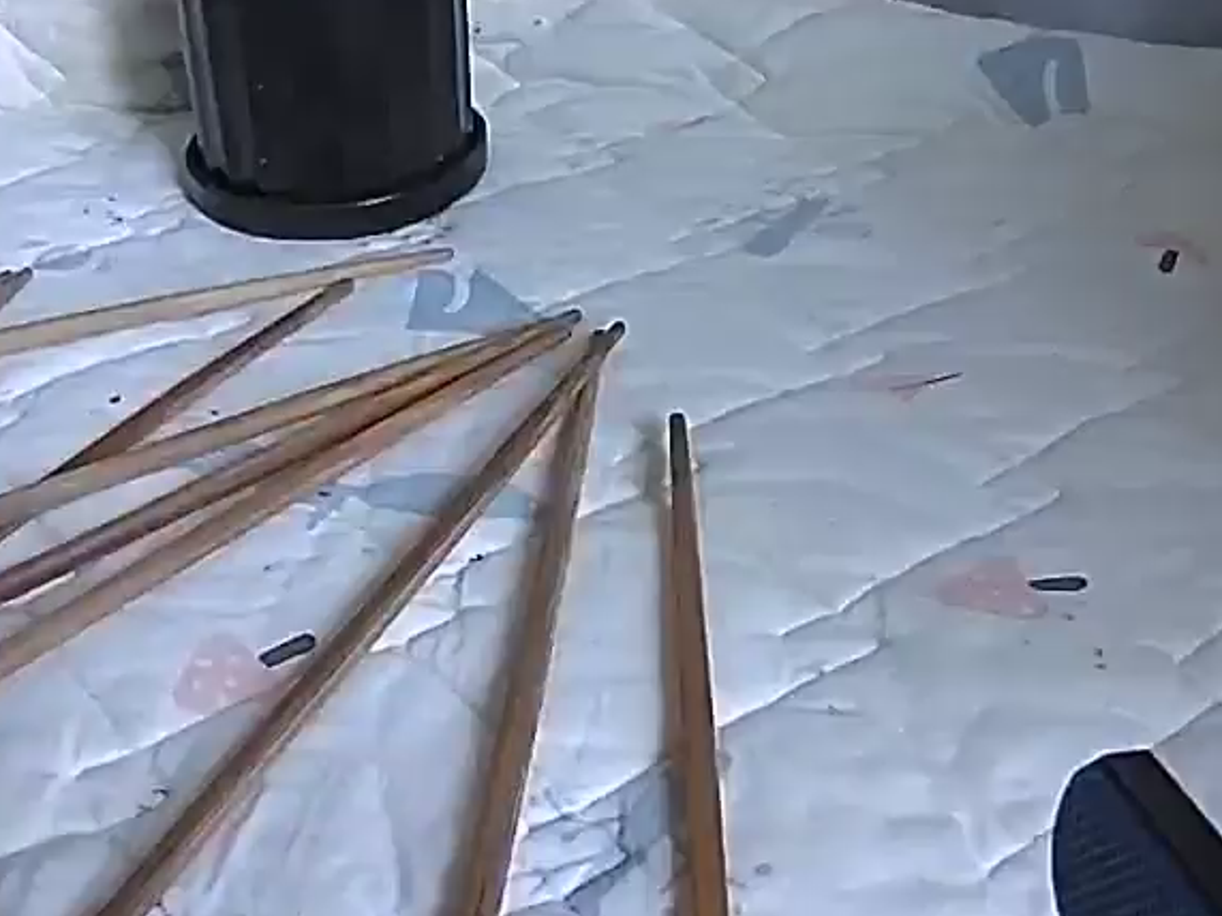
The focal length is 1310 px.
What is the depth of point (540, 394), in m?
0.370
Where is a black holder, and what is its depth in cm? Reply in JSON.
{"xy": [326, 26], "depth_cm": 41.6}
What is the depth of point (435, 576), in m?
0.310
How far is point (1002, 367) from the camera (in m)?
0.369
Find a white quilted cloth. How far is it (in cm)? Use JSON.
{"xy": [1122, 394], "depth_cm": 35.1}
